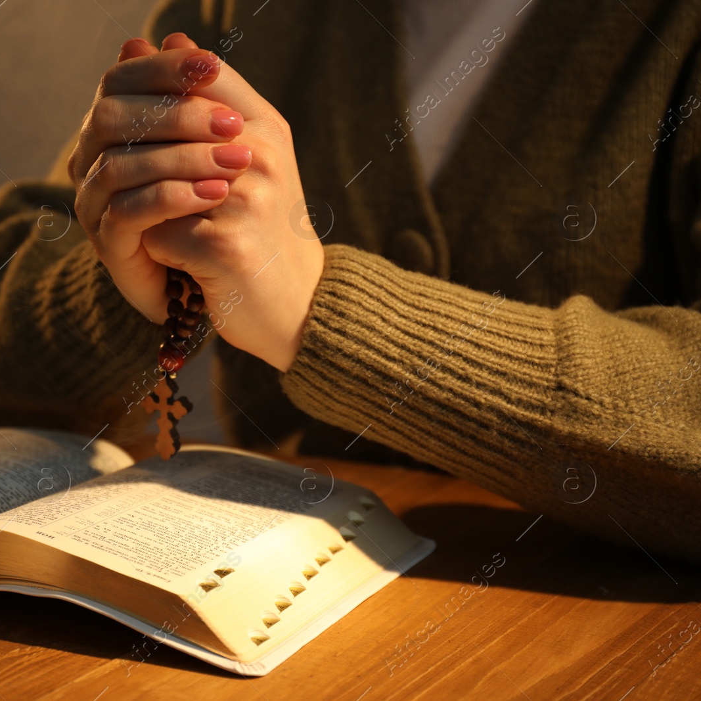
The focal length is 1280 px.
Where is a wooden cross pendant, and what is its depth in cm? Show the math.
Location: (167, 415)
Endpoints: (165, 375), (169, 458)
Size in pixels = sqrt((169 - 165)^2 + (458 - 375)^2) = 83 px
Real size ≈ 3.8 cm
Distance from the camera = focal length * real size / size in pixels = 1280 * 3.8 / 83 = 58.6 cm
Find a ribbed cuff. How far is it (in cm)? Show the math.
Location: (423, 362)
Endpoints: (305, 326), (547, 401)
Size in pixels = sqrt((547 - 305)^2 + (401 - 326)^2) = 253 px
Real size ≈ 11.3 cm
Distance from the camera = focal length * real size / size in pixels = 1280 * 11.3 / 253 = 57.2 cm
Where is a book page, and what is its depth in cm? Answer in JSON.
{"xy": [167, 513], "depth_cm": 52.7}
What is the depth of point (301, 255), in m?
0.573
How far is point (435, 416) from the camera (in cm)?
57.1
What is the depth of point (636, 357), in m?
0.557
